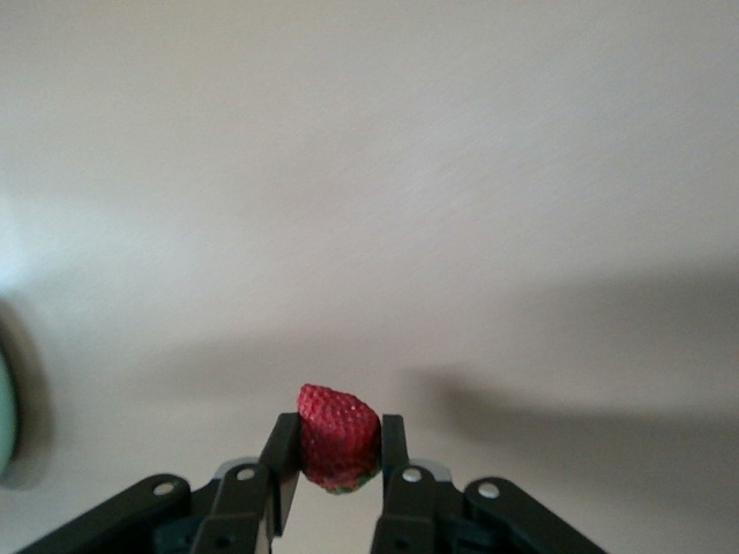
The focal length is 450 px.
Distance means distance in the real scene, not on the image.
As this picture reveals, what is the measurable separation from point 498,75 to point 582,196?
0.061 metres

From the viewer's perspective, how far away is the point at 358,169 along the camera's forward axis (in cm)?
21.9

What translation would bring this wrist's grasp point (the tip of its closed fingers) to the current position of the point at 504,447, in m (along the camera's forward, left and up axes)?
(0.037, -0.070, -0.017)

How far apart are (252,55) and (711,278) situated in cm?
23.8

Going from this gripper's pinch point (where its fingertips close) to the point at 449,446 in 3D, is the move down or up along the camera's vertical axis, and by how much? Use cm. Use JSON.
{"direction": "down", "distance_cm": 2.1}

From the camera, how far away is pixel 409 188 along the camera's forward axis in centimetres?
20.8

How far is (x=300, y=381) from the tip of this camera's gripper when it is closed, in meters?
0.092

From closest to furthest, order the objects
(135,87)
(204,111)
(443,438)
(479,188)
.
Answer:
(479,188), (443,438), (204,111), (135,87)

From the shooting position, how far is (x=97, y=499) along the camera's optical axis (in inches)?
14.41

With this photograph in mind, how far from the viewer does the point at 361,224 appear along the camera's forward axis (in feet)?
0.728

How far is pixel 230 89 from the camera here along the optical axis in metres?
0.250

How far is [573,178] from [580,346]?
0.068m

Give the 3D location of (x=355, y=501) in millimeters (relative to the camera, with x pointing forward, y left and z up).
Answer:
(244, 10, -123)

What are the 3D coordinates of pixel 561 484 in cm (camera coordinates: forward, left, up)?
(19.1, -8.2, -8.9)

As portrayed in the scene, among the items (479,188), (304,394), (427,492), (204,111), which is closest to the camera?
(427,492)

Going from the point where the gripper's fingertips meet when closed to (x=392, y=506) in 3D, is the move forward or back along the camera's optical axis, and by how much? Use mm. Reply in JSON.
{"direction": "back", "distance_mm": 60}

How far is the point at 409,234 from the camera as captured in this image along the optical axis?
0.692ft

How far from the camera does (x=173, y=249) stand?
0.945 ft

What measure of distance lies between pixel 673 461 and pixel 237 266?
0.231m

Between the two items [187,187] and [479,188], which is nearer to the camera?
[479,188]

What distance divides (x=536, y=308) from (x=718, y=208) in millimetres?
72

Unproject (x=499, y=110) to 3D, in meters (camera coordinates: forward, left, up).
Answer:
(0.186, -0.053, 0.070)

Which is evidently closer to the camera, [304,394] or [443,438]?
[304,394]

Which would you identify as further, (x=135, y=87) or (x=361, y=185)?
(x=135, y=87)

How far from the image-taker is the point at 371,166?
21.6 cm

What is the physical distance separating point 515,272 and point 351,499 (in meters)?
0.154

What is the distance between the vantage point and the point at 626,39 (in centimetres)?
16.2
